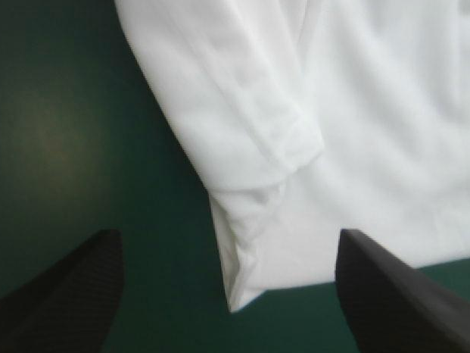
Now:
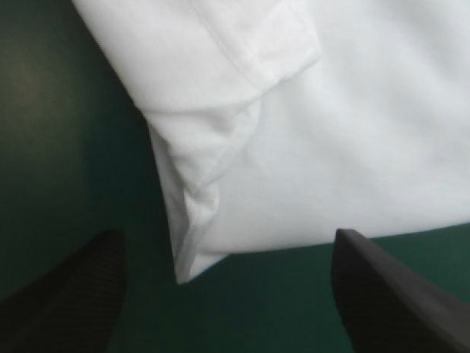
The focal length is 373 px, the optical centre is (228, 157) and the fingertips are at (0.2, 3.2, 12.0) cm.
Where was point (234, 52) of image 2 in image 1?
[269, 153]
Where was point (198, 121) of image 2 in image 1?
[246, 196]
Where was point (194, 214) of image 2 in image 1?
[243, 260]
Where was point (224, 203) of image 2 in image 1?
[262, 252]
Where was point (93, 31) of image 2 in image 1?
[181, 140]
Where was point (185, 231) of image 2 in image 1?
[236, 272]
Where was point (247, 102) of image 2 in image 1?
[277, 184]
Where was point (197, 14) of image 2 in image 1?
[246, 130]
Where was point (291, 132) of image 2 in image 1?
[308, 201]
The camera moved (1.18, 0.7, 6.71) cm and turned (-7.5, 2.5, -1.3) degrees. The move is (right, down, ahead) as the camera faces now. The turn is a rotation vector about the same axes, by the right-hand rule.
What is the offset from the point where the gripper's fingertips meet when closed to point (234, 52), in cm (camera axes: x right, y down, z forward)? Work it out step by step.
Same point in image 1: (269, 153)
Lens distortion: small
With the camera's turn undone = (269, 153) rotated by (7.5, -2.5, 1.3) degrees = (254, 105)
Disparity in y = 105 - 52 = 53 px
Pixels from centre = 105 - 157 = -52 px
Depth = (focal length * move down - pixels from centre * move ahead) / disparity = (373 * 0.7 - (-52) * 6.71) / 53 = (261.1 - (-348.92)) / 53 = 610.02 / 53 = 11.5 cm
Right of the camera = (x - centre x) * depth / focal length = (234 - 228) * 11.5 / 373 = 0.2 cm
Down from the camera = (y - centre y) * depth / focal length = (52 - 157) * 11.5 / 373 = -3.2 cm
From the fingertips = (right, down, depth) - fingertips = (0.2, -3.2, 11.5) - (0.2, 3.2, 12.0) = (0.0, -6.4, -0.5) cm
Would closing now pinch that exact spot? no
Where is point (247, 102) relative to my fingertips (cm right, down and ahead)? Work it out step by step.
Same point in image 1: (277, 184)
Lens distortion: small
With the camera's turn undone = (277, 184) rotated by (7.5, -2.5, 1.3) degrees = (260, 136)
Disparity in y = 136 - 102 = 34 px
Pixels from centre = 136 - 157 = -21 px
Depth = (focal length * move down - pixels from centre * move ahead) / disparity = (373 * 0.7 - (-21) * 6.71) / 34 = (261.1 - (-140.91)) / 34 = 402.01 / 34 = 11.8 cm
Right of the camera = (x - centre x) * depth / focal length = (247 - 228) * 11.8 / 373 = 0.6 cm
Down from the camera = (y - centre y) * depth / focal length = (102 - 157) * 11.8 / 373 = -1.7 cm
From the fingertips = (right, down, depth) - fingertips = (0.6, -1.7, 11.8) - (0.2, 3.2, 12.0) = (0.4, -4.9, -0.2) cm
Would closing now pinch that exact spot? no
